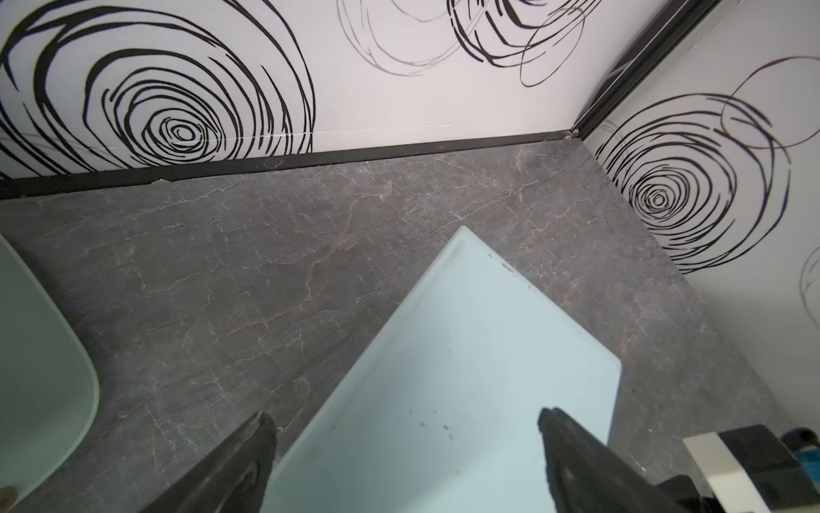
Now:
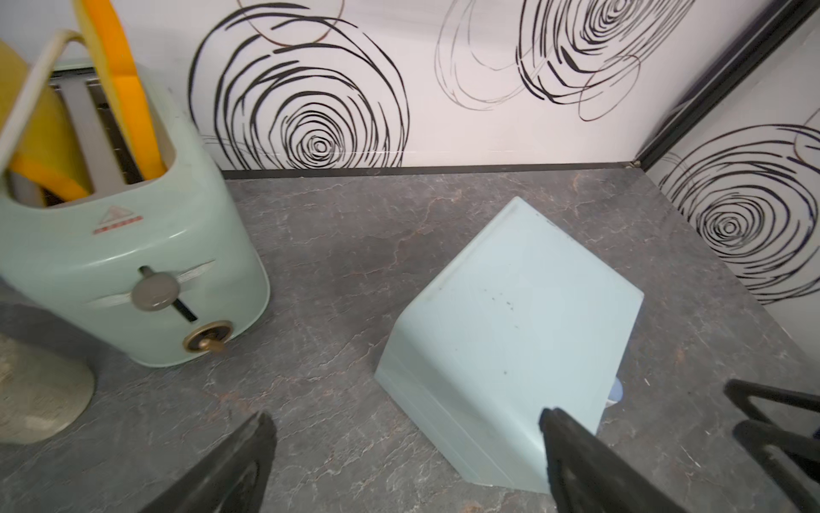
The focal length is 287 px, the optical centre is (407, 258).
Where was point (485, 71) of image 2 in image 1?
[409, 22]
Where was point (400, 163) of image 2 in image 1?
[310, 148]
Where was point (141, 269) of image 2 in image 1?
out of view
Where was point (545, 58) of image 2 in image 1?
[482, 7]
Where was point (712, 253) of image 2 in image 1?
[643, 227]
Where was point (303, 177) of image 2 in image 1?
[160, 180]
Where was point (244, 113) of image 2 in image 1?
[18, 87]
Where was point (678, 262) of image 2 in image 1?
[617, 243]
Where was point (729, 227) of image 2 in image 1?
[658, 199]
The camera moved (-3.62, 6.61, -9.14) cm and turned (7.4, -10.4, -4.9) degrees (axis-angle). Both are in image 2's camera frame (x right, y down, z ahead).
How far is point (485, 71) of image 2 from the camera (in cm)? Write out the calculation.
In image 1: (409, 22)
Lens distortion: small, but non-square pixels can throw off triangulation
Depth ≈ 46.2 cm
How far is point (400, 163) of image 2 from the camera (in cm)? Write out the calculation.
In image 1: (310, 148)
Lens distortion: small
Without the rotation = (310, 148) rotated by (-7.4, 10.4, 4.9) degrees = (375, 187)
Disparity in x = 375 - 400 = -25 px
Pixels from centre = 375 - 407 = -32 px
Depth = (focal length * move right - pixels from centre * move ahead) / disparity = (287 * (-3.62) - (-32) * (-9.14)) / (-25) = (-1038.94 - 292.48) / (-25) = -1331.42 / (-25) = 53.3 cm
